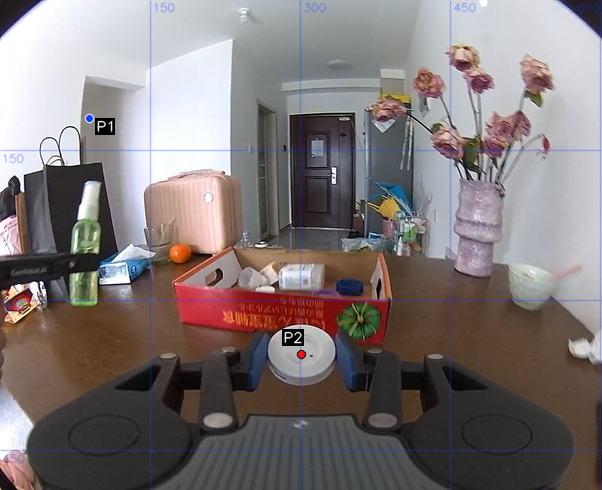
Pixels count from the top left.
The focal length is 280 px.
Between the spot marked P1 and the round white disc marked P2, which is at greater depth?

spot marked P1

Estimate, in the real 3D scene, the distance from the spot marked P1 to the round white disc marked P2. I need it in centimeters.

485

